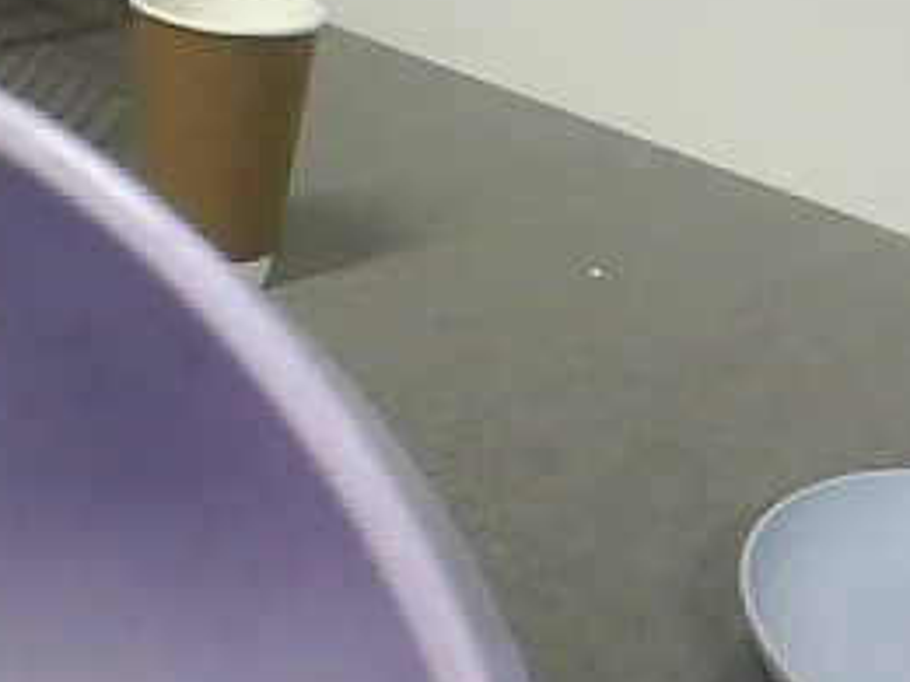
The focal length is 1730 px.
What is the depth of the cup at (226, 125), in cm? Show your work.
True size ≈ 7.1 cm
Edges: (138, 108), (296, 140)
Size in the image = √((296 - 138)² + (140 - 108)²) = 161 px
Distance = focal length × true size / size in the image = 1730 × 7.1 / 161 = 76.3 cm
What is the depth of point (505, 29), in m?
1.186
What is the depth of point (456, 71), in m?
1.198
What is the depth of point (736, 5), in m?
1.078
